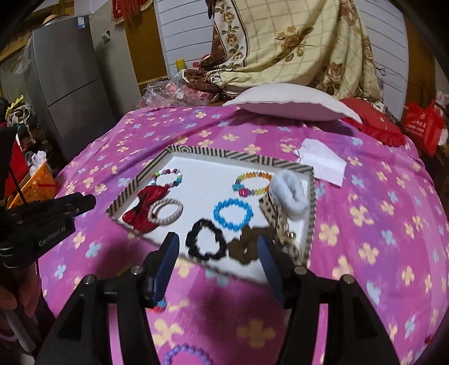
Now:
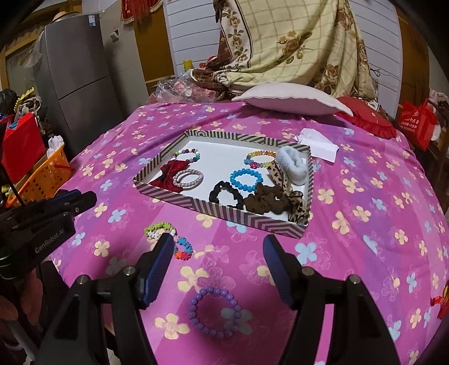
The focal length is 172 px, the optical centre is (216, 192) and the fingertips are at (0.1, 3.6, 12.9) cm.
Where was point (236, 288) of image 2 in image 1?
[212, 348]
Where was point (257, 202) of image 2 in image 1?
[242, 250]
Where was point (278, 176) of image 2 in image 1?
[272, 212]
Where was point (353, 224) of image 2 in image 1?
[357, 269]
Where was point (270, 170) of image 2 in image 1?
[262, 204]
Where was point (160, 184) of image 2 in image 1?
[133, 218]
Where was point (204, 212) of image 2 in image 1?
[180, 257]
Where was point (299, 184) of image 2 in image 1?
[298, 219]
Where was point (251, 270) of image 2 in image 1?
[230, 330]
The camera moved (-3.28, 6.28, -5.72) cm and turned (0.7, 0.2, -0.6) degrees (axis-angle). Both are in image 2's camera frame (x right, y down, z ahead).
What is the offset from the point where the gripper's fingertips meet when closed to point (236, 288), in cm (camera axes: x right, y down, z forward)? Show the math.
Same point in image 1: (212, 348)
Lens distortion: too large to triangulate
Estimated depth ~ 19.6 cm
Right of the camera ~ 2.6 cm
Down from the camera ~ 12.4 cm
Offset = (right, down, depth) - fingertips = (2.6, 12.4, 19.6) - (0.1, 3.6, 12.9) = (2.5, 8.8, 6.7) cm
Would the fingertips close on that exact spot? no
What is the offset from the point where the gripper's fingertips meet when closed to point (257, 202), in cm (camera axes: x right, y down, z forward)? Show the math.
Same point in image 1: (242, 250)
Lens distortion: small
Without the rotation = (242, 250) rotated by (-0.7, -0.2, 0.6) degrees = (241, 253)
Shift in y = 253 - 202 = 51 px
Pixels from centre = 253 - 192 = 61 px
Depth = (focal length * move down - pixels from centre * move ahead) / shift = (172 * 6.28 - 61 * (-5.72)) / 51 = (1080.16 - (-348.92)) / 51 = 1429.08 / 51 = 28.0 cm
Right of the camera = (x - centre x) * depth / focal length = (257 - 216) * 28.0 / 172 = 6.7 cm
Down from the camera = (y - centre y) * depth / focal length = (202 - 192) * 28.0 / 172 = 1.6 cm
Offset = (right, down, depth) - fingertips = (6.7, 1.6, 28.0) - (0.1, 3.6, 12.9) = (6.6, -2.0, 15.1) cm
Would the fingertips close on that exact spot? no
